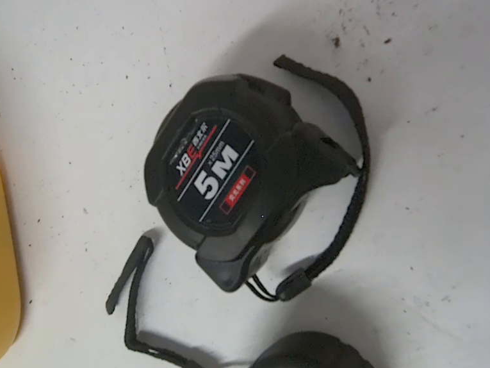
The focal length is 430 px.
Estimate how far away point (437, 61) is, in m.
0.17
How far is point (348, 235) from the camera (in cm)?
17.8
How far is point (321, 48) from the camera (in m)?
0.19
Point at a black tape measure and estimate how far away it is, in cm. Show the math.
Location: (235, 165)
Edges: (190, 246), (349, 87)
Size in the image = sqrt((349 - 190)**2 + (246 - 87)**2) = 225 px
Physical size ~ 8.7 cm
Depth = focal length * physical size / size in the image = 430 * 8.7 / 225 = 16.6 cm
